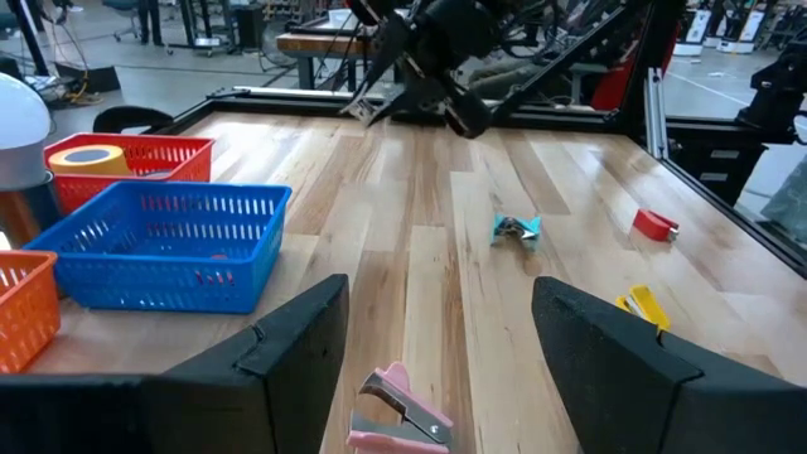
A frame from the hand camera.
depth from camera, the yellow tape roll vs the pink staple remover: farther
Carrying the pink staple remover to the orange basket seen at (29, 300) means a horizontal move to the left in the frame.
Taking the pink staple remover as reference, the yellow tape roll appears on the left side in the photo.
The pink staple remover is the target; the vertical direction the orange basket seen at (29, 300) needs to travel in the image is down.
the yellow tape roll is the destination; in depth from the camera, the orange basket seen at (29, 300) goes farther
